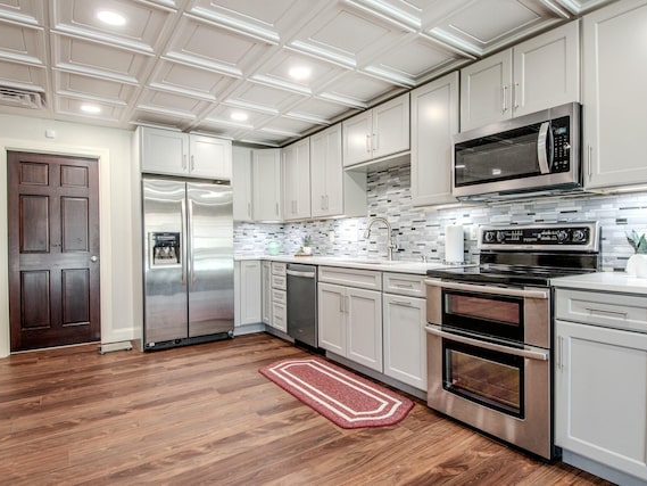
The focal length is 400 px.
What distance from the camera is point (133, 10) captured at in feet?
7.42

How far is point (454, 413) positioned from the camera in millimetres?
2412

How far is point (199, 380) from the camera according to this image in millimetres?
3284

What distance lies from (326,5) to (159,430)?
2.65 metres

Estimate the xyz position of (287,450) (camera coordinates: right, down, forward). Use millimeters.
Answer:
(-196, 1127, 2176)

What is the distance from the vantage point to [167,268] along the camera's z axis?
4.24 metres

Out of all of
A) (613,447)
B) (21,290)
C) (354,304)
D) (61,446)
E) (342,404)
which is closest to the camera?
(613,447)

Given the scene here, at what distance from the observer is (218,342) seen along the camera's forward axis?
4.55m

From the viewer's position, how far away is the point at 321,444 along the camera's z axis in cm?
223

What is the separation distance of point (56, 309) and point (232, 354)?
2.00m

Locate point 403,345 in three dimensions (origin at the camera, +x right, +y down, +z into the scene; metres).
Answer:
(0.57, 0.73, 2.83)

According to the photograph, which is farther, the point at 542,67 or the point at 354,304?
the point at 354,304

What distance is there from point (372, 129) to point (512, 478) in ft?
9.21

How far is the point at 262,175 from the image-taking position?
5.09 m

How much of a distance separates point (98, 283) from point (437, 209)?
3718 millimetres

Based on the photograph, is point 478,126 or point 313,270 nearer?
point 478,126

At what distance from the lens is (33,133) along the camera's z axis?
164 inches

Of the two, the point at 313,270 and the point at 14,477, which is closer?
the point at 14,477

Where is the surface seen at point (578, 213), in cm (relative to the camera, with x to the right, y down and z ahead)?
(158, -18, 242)

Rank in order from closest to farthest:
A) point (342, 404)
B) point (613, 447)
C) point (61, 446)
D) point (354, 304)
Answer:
point (613, 447), point (61, 446), point (342, 404), point (354, 304)

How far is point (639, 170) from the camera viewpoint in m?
1.93

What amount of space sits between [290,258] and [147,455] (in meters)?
2.43

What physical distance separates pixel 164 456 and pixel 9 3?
8.47 feet
